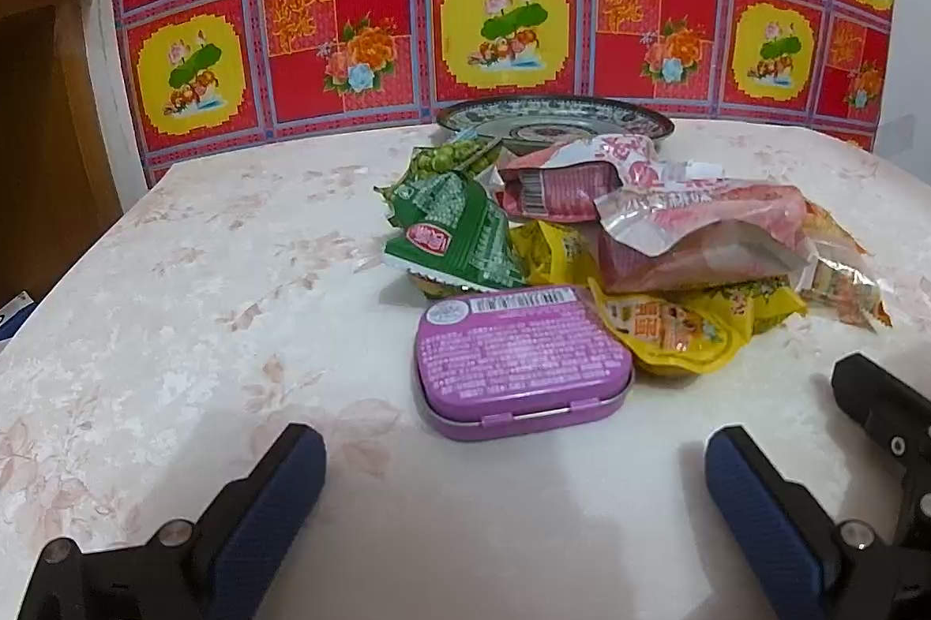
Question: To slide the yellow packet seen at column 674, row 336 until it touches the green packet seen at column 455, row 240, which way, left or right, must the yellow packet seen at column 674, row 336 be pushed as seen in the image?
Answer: left

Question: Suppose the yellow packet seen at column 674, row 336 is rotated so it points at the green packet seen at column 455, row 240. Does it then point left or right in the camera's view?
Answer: left

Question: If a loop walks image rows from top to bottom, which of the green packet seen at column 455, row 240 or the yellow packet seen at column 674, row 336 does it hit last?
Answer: the yellow packet

